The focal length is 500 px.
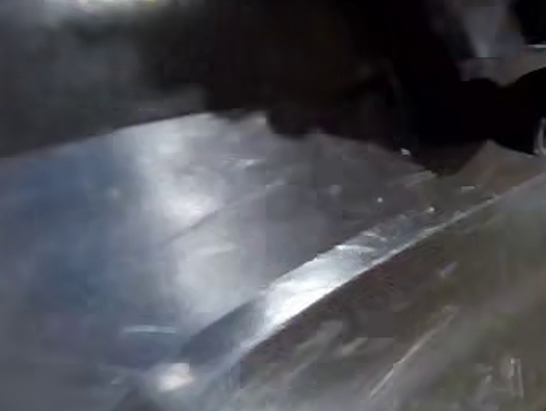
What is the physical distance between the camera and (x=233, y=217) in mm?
66

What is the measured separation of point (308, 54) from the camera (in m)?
0.069

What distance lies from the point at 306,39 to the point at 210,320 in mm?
40

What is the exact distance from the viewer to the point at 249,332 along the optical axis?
0.067m

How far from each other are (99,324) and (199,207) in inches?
0.67

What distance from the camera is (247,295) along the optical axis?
0.067 meters

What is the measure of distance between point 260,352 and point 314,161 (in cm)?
2.8

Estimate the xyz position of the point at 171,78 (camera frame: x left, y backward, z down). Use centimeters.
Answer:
(1.2, -6.2, -1.5)

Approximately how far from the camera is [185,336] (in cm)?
6.3

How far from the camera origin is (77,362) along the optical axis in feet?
0.189

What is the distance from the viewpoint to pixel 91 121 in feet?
0.190

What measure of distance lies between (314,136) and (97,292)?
0.035 metres

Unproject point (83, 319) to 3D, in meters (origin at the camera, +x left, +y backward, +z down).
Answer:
(0.020, -0.058, 0.012)

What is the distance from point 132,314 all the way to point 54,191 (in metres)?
0.016

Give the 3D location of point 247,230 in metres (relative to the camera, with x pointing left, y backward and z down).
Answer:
(0.003, -0.067, 0.003)

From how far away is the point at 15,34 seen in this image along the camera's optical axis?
54 millimetres

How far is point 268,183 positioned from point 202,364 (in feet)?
0.080

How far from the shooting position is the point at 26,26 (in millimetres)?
55
